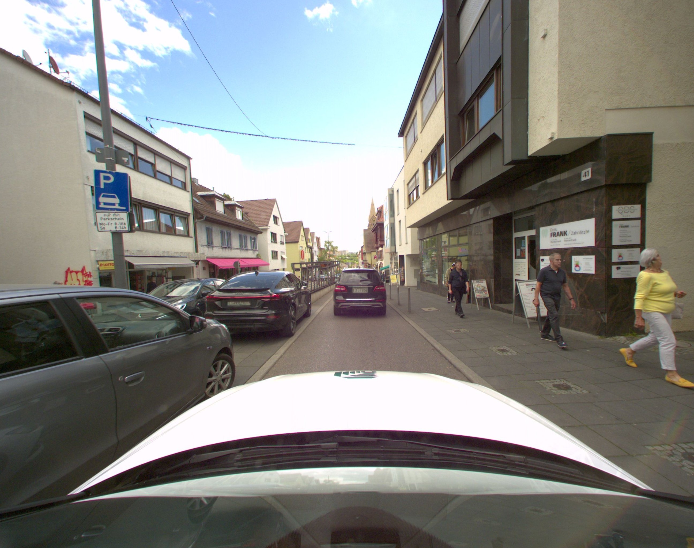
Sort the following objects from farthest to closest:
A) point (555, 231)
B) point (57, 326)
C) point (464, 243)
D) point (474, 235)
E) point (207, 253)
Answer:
point (207, 253), point (464, 243), point (474, 235), point (555, 231), point (57, 326)

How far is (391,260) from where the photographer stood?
3232 centimetres

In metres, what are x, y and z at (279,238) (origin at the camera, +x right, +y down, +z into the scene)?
(-11.54, -5.35, 41.38)

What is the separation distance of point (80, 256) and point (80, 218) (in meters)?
1.77

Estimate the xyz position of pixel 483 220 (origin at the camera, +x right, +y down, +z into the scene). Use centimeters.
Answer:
(465, -181, 917)

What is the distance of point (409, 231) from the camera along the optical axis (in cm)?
2140

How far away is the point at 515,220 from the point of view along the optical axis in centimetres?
856

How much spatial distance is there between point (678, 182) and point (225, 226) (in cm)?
2746

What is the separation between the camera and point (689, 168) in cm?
481

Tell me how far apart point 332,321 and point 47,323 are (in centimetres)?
700

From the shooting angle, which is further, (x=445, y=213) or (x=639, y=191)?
(x=445, y=213)

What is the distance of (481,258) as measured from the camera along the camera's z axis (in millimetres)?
9410

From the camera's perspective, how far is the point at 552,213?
5.98 m

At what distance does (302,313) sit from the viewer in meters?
7.93

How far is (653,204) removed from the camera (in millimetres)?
4824

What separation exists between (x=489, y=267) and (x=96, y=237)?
57.7ft

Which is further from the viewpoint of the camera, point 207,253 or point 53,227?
point 207,253

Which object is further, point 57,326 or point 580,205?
point 580,205

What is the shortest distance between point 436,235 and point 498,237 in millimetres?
5815

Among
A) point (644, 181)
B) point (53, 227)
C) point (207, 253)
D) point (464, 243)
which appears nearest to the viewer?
point (644, 181)

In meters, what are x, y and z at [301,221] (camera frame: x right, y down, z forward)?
(-11.81, -11.64, 60.66)

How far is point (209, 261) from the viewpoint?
21.3 metres

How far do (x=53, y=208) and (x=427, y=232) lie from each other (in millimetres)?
18808
